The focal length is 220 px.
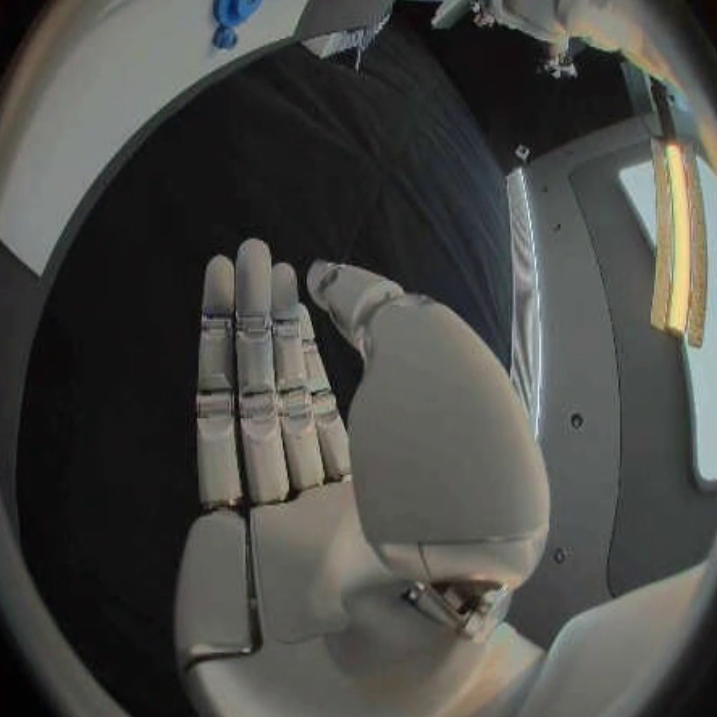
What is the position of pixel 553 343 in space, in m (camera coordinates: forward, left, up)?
(1.208, -1.412, 0.084)

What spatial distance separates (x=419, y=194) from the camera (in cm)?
81.4

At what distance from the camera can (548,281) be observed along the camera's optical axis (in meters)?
1.296

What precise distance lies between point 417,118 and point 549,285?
1.381m

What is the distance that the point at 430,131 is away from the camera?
92.6 centimetres

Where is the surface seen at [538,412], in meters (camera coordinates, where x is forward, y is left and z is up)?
(1.200, -1.255, -0.308)

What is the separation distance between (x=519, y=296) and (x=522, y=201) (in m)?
0.980

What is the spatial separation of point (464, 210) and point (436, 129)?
449 mm

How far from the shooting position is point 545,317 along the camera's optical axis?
128.5 centimetres

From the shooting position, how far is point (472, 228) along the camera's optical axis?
1.048 m

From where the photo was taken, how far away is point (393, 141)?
757 millimetres

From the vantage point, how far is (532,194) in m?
1.481

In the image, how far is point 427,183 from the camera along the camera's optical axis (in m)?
0.854

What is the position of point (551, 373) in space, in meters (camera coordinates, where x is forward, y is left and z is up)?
(1.181, -1.360, -0.093)

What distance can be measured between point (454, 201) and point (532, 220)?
1248 mm

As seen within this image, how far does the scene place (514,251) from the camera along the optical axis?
137.2 cm

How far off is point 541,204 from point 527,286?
812 millimetres
